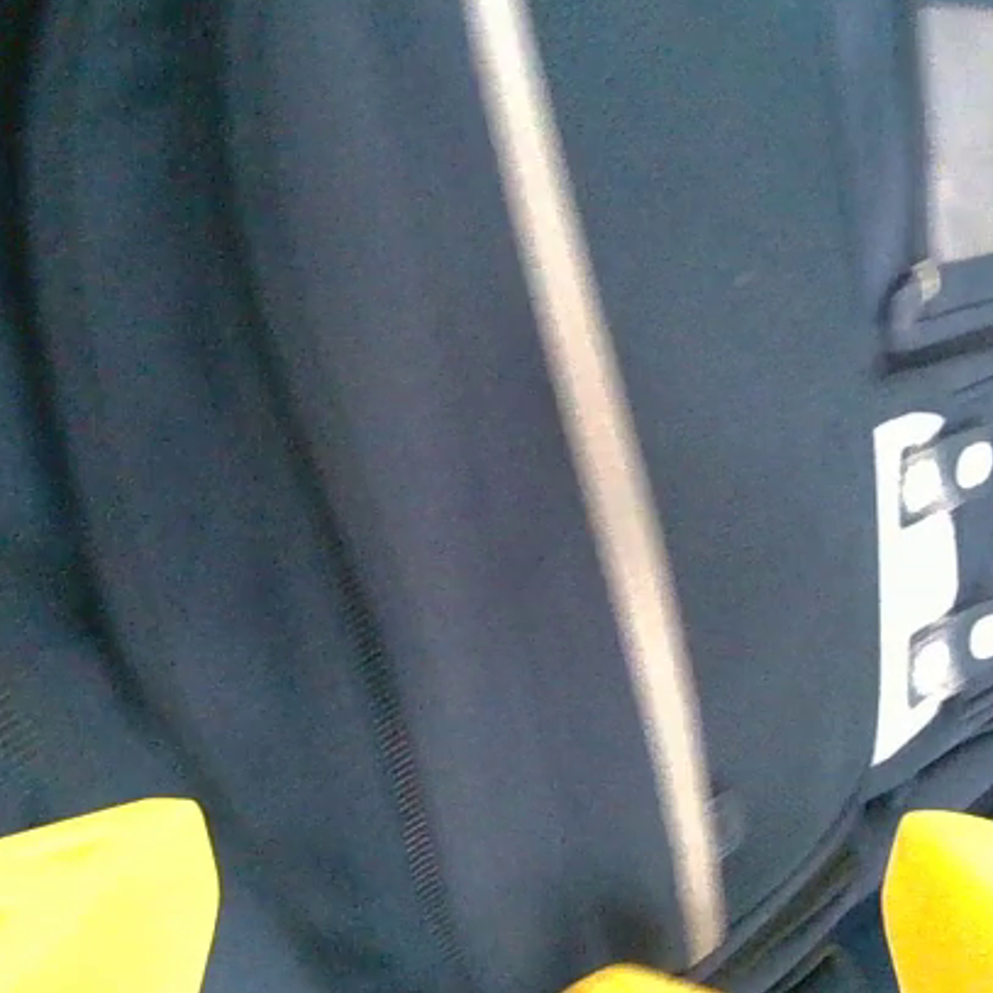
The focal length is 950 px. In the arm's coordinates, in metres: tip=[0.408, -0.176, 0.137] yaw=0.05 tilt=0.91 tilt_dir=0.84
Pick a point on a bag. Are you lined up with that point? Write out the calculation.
Bag: at (494, 435)
Spot straight below the gripper: (275, 785)
Offset right in the image ≈ 0.039 m
Offset up in the image ≈ 0.059 m
Image right, in the arm's axes = (cos(yaw), sin(yaw)) = (cos(0.05), sin(0.05)) = (0.999, 0.050)
Image up, in the arm's axes = (-sin(yaw), cos(yaw)) = (-0.050, 0.999)
Move = offset right * image right + offset up * image up = 0.039 * (0.999, 0.050) + 0.059 * (-0.050, 0.999) = (0.036, 0.061) m
Target = tip + move = (0.408, -0.176) + (0.036, 0.061) = (0.444, -0.115) m
Distance to move = sqrt(0.036^2 + 0.061^2) = 0.071 m
Lined up (within 0.02 m)? 0.071 >= 0.02, so no
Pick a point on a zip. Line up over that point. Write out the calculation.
Zip: at (533, 167)
Spot straight below the gripper: (275, 785)
Offset right in the image ≈ 0.044 m
Offset up in the image ≈ 0.109 m
Image right, in the arm's axes = (cos(yaw), sin(yaw)) = (cos(0.05), sin(0.05)) = (0.999, 0.050)
Image up, in the arm's axes = (-sin(yaw), cos(yaw)) = (-0.050, 0.999)
Move = offset right * image right + offset up * image up = 0.044 * (0.999, 0.050) + 0.109 * (-0.050, 0.999) = (0.039, 0.111) m
Target = tip + move = (0.408, -0.176) + (0.039, 0.111) = (0.447, -0.065) m
Distance to move = sqrt(0.039^2 + 0.111^2) = 0.118 m
Lined up before the move (within 0.02 m)? 0.118 >= 0.02, so no
